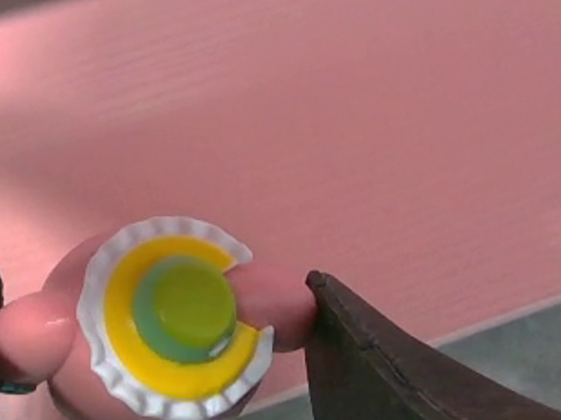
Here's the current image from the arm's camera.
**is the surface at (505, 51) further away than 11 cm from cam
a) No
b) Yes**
b

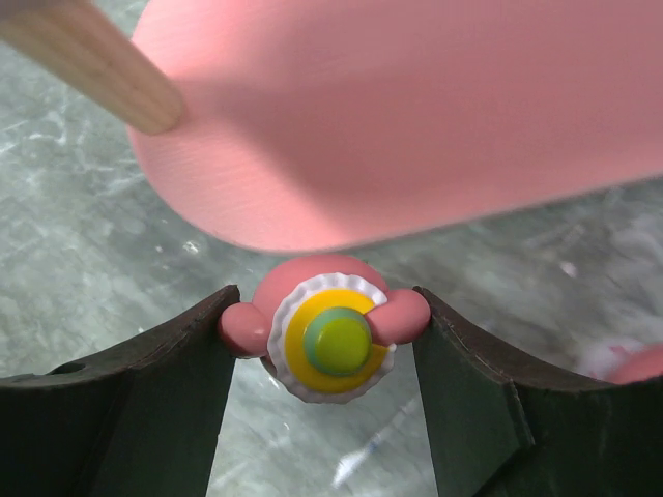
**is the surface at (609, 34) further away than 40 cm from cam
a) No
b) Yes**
a

